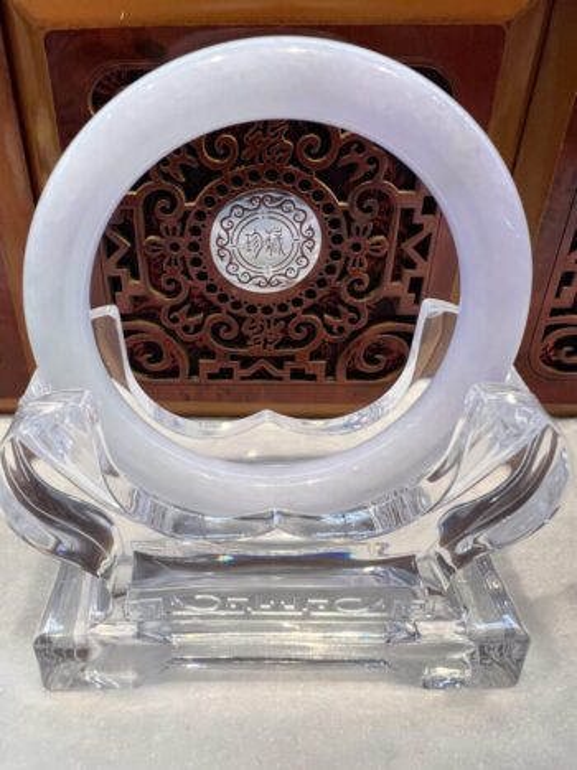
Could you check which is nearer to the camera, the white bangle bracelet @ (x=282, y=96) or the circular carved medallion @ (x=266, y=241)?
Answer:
white bangle bracelet
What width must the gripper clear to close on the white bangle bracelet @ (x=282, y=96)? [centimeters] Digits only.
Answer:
7.4
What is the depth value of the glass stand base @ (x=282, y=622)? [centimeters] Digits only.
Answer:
17.7
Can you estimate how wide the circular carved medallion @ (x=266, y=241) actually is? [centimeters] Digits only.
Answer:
2.1
